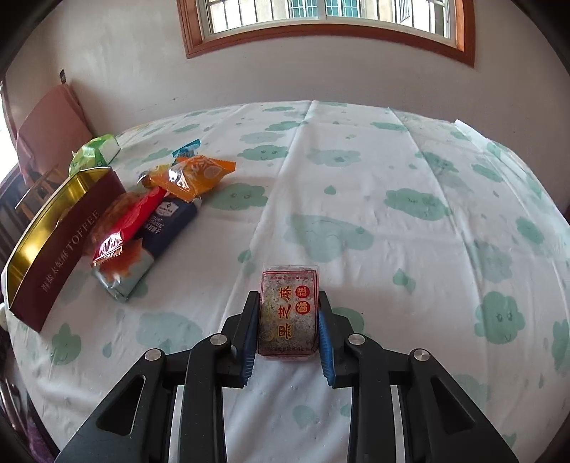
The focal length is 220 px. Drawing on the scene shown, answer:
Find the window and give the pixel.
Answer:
[328, 17]

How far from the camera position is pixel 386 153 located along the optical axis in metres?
0.25

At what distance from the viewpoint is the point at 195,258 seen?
16.2 centimetres

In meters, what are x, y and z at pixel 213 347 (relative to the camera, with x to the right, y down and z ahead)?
(-0.027, 0.040, 0.072)

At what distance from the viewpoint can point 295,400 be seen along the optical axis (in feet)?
0.31

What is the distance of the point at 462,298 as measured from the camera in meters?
0.12

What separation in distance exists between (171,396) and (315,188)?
19.6cm

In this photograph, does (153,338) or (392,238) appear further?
(392,238)

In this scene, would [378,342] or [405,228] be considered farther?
[405,228]

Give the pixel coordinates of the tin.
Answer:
(53, 256)

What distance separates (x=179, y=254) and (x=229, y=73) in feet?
4.01

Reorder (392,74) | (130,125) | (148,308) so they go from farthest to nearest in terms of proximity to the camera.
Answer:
(130,125), (392,74), (148,308)

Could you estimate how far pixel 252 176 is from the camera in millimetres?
229

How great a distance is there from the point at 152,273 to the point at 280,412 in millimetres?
140

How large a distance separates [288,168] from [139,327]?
0.21 m

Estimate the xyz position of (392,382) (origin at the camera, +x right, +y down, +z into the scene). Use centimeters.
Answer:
(4.1, 5.5, 6.5)

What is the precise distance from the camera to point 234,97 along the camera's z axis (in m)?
1.03

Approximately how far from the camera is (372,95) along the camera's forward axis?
0.84m

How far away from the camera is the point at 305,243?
16.2 centimetres
